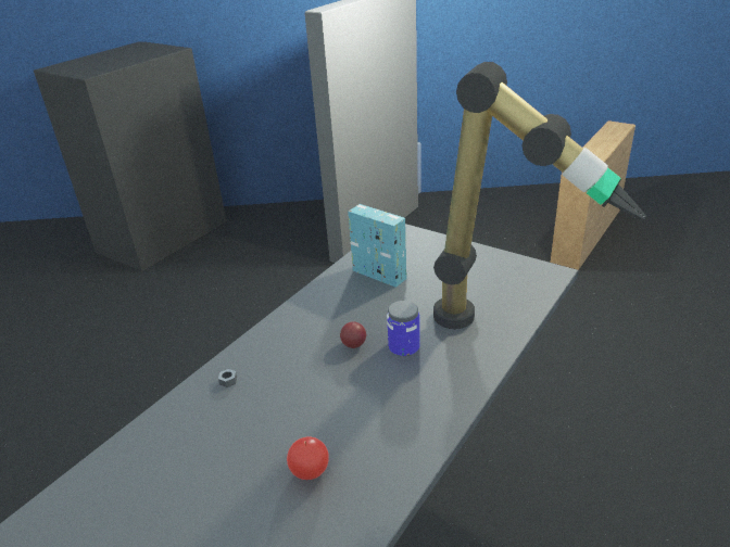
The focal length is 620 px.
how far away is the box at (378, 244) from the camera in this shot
1.75 metres
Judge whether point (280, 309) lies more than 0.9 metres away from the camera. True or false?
true
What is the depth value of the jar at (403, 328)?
1.48 metres
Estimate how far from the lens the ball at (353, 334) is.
1.53 metres
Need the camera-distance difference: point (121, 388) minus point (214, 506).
1.43 metres
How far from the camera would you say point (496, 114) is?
1.29 metres
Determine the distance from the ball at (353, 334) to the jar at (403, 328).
0.13 metres
